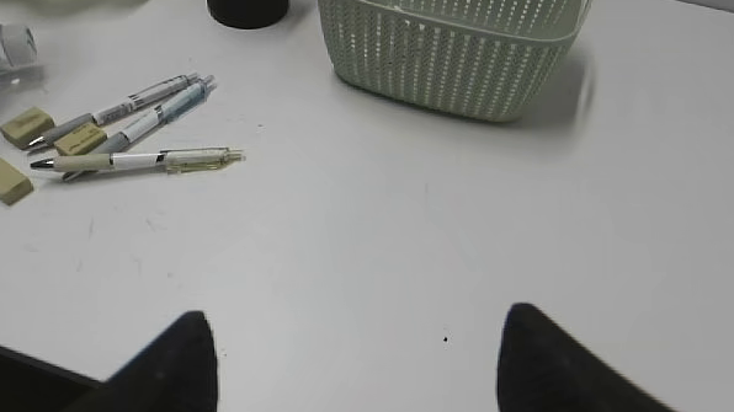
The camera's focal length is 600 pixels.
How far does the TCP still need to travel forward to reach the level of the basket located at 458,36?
34.6 cm from the fingertips.
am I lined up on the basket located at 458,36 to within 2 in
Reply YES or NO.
NO.
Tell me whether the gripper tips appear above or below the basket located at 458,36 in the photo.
The gripper tips appear below the basket located at 458,36 in the photo.
